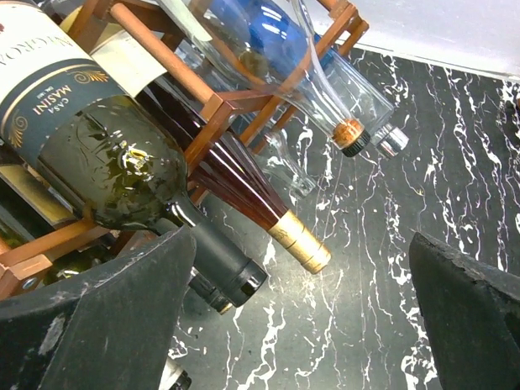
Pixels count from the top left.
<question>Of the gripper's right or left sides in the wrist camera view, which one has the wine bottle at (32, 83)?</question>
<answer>left</answer>
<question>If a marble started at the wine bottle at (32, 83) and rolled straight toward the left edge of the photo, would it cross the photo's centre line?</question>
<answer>no</answer>
